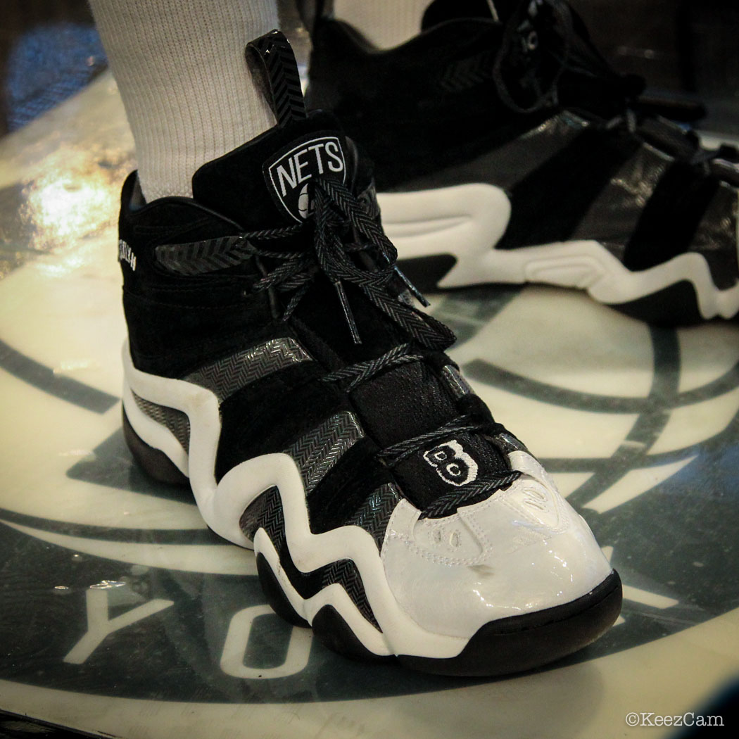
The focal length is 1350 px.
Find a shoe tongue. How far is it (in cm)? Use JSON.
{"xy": [276, 173], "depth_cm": 66.3}
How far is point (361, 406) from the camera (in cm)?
66.4
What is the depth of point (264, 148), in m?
0.66
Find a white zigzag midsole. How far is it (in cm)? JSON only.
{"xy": [294, 512], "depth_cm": 65.2}
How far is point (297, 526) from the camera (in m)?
0.65
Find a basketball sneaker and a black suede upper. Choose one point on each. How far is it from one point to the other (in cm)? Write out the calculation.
Basketball sneaker: at (340, 413), depth ~ 66.1 cm
Black suede upper: at (255, 319), depth ~ 69.1 cm
Offset in the image plane ~ 6.5 cm
Depth offset = 69.1 - 66.1 = 3.0 cm
Total distance = sqrt(offset in the image plane**2 + depth offset**2) = sqrt(6.5**2 + 3.0**2) = 7.2 cm
